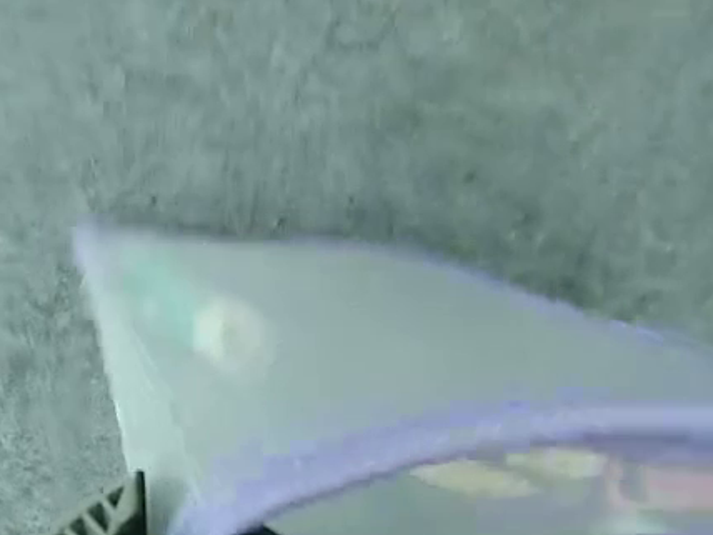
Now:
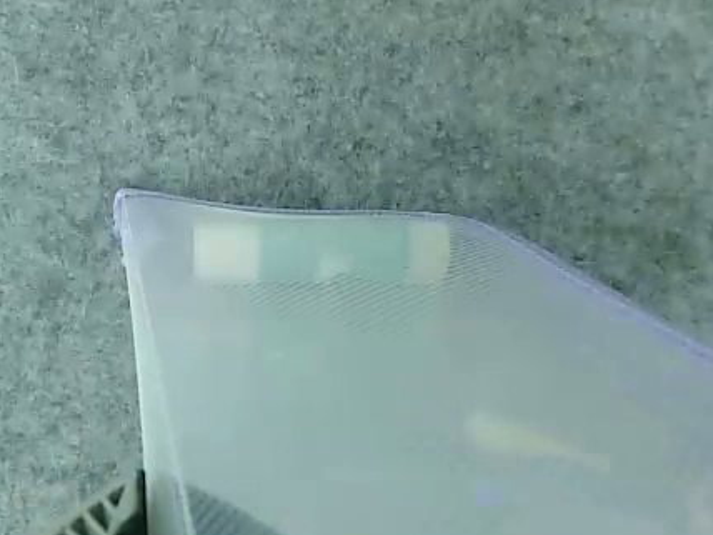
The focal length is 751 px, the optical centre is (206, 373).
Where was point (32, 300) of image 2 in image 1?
[3, 377]
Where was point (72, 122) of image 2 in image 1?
[32, 219]
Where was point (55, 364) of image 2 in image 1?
[26, 433]
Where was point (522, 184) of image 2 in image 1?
[429, 243]
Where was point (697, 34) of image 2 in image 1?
[567, 106]
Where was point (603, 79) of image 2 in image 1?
[491, 150]
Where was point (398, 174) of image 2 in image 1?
[321, 243]
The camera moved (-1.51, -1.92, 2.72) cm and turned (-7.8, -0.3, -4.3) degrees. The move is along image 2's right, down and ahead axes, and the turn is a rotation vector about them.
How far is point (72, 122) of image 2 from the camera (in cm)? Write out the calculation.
Same point in image 1: (32, 219)
Lens distortion: small
With the camera's turn undone = (32, 219) rotated by (7.8, 0.3, 4.3) degrees = (46, 96)
Parallax in x = 46 - 72 = -26 px
Pixels from centre = 46 - 206 = -160 px
Depth = (focal length * move right - pixels from centre * move ahead) / parallax = (751 * (-1.51) - (-160) * 2.72) / (-26) = (-1134.01 - (-435.2)) / (-26) = -698.81 / (-26) = 26.9 cm
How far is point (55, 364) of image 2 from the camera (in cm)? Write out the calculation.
Same point in image 1: (26, 433)
Lens distortion: small
With the camera's turn undone = (26, 433) rotated by (7.8, 0.3, 4.3) degrees = (30, 317)
Parallax in y = 317 - 364 = -47 px
Pixels from centre = 317 - 373 = -56 px
Depth = (focal length * move down - pixels from centre * move ahead) / parallax = (751 * (-1.92) - (-56) * 2.72) / (-47) = (-1441.92 - (-152.32)) / (-47) = -1289.6 / (-47) = 27.4 cm
